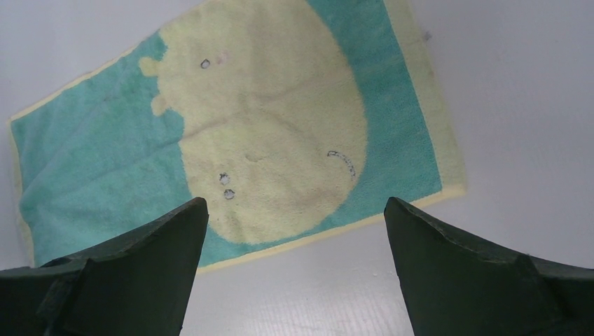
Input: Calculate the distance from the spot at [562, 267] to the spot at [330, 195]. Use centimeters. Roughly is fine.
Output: It's about 17 centimeters.
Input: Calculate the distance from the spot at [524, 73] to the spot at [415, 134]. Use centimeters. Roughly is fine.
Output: It's about 8 centimeters.
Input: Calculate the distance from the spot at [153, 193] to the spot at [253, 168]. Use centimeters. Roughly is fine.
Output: It's about 11 centimeters.
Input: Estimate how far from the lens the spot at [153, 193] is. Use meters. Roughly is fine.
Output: That's 0.29 meters.
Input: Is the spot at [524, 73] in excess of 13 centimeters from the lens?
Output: Yep
